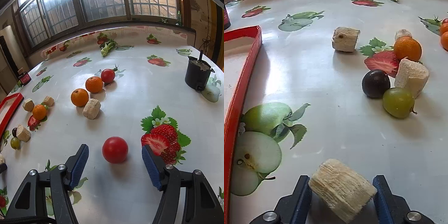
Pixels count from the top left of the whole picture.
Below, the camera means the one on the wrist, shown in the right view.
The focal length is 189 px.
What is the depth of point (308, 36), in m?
0.25
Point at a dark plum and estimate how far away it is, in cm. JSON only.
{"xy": [375, 83], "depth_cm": 15.9}
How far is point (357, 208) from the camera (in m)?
0.10
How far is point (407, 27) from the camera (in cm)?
27.7
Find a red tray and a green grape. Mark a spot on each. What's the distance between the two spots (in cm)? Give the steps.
Red tray: at (235, 103), depth ≈ 13.8 cm
Green grape: at (398, 102), depth ≈ 14.7 cm
Offset across the image ≈ 13.5 cm
Depth offset = 14.7 − 13.8 = 0.9 cm
Distance = √(offset across the image² + depth offset²) = √(13.5² + 0.9²) = 13.5 cm
